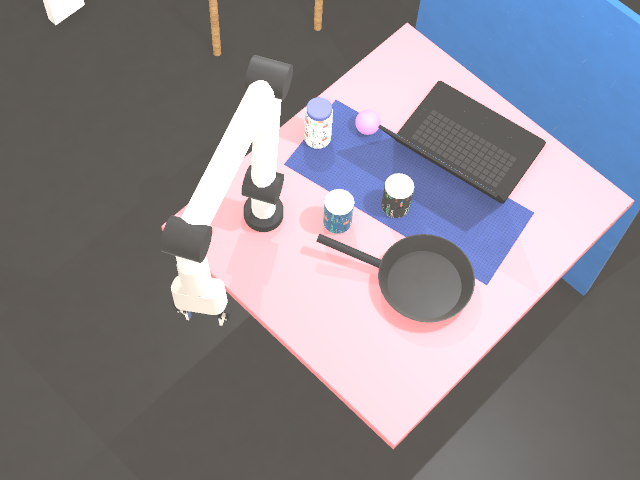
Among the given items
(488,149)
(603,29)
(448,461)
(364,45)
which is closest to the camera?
(603,29)

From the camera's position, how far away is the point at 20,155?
3621 mm

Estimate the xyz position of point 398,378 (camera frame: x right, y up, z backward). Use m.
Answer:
(0.188, -0.332, -2.564)

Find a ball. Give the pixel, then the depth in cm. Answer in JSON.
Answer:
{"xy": [367, 122], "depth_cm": 281.5}

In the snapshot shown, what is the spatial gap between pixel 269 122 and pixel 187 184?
1258mm

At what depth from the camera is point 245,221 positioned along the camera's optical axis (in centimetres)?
273.2

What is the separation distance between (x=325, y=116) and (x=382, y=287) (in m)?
0.460

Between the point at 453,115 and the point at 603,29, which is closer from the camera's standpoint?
the point at 603,29

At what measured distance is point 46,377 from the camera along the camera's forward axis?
128.82 inches

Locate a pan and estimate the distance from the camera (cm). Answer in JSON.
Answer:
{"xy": [420, 276], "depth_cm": 268.2}

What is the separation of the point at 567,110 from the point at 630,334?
0.897 metres

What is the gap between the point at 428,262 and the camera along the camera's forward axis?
2.700 meters

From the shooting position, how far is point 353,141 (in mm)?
2859

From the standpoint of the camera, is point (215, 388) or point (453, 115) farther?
point (215, 388)

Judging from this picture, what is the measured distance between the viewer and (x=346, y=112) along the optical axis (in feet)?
9.512

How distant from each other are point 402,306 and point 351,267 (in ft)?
0.538

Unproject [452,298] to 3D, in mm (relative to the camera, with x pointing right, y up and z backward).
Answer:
(329, -145, -2658)

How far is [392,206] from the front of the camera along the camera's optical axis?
8.873ft

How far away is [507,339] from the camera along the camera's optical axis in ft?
11.089
